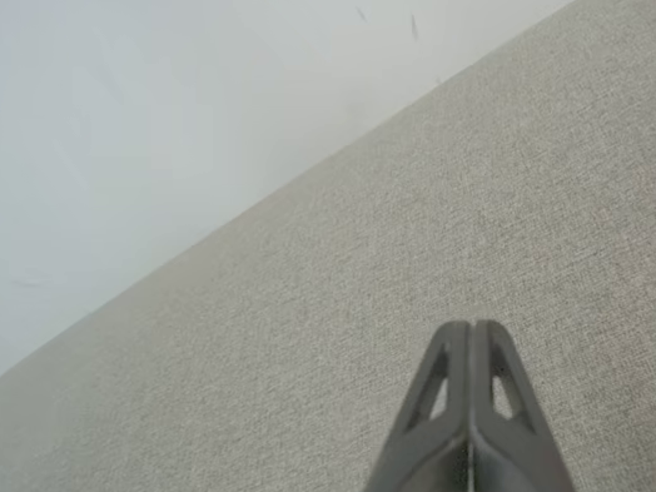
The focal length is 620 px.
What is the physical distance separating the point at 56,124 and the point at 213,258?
1.038ft

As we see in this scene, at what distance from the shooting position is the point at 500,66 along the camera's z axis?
371 mm

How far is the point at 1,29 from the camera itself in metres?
0.63

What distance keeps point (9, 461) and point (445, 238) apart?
343 mm

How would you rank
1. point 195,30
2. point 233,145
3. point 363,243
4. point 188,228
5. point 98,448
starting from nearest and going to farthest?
point 363,243
point 98,448
point 195,30
point 233,145
point 188,228

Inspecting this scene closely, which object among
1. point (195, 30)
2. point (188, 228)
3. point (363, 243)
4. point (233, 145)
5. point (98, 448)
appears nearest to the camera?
point (363, 243)

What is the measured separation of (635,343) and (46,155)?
658 mm

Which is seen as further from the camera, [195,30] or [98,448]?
[195,30]

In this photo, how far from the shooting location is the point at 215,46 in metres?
0.60

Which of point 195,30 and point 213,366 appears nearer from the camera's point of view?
point 213,366

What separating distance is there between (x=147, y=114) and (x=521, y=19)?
36.8 centimetres

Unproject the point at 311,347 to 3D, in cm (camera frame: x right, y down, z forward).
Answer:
(-0.7, 4.5, 28.5)

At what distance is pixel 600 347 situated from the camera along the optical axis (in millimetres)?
181

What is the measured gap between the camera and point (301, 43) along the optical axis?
1.931 ft

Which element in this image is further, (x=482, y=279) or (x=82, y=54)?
(x=82, y=54)

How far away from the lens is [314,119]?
634 millimetres

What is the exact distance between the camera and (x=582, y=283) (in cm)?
20.0

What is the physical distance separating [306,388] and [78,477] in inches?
6.38

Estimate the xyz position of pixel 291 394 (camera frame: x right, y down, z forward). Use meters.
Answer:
(-0.015, 0.064, 0.273)

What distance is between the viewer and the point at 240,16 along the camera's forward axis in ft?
1.92

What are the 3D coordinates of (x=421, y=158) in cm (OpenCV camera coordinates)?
(5.1, -4.9, 34.3)

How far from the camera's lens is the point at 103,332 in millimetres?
502

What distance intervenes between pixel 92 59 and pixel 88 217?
0.19m
